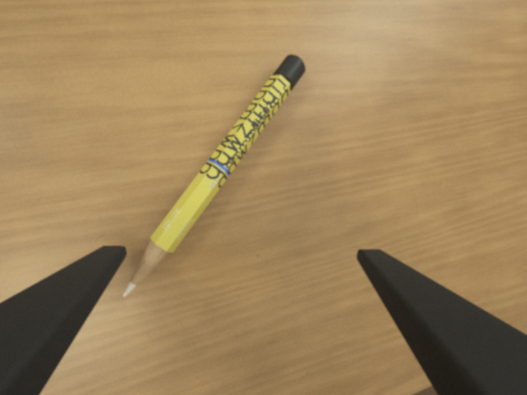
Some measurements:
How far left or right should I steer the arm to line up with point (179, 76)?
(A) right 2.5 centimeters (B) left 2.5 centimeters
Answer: B
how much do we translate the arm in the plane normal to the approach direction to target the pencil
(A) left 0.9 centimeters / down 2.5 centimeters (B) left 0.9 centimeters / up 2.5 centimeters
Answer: B
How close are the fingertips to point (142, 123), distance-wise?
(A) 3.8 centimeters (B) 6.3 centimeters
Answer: B
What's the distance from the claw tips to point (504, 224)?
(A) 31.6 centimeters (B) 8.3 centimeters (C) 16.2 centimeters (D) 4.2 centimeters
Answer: C
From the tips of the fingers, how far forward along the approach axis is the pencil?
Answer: 1.9 centimeters
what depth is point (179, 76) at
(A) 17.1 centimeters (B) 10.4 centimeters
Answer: B
